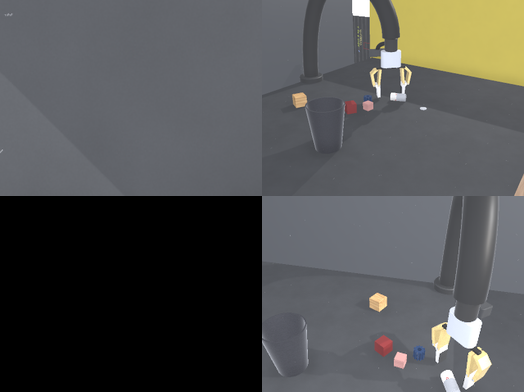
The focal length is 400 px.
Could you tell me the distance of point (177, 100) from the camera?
13.6 cm

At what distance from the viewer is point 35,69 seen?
126 mm

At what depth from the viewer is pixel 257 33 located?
0.451 feet

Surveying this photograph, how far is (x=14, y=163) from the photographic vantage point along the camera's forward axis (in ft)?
0.424

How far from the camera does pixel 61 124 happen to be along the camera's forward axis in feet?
0.427

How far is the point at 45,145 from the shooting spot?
0.427 feet

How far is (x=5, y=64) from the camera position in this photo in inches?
4.89
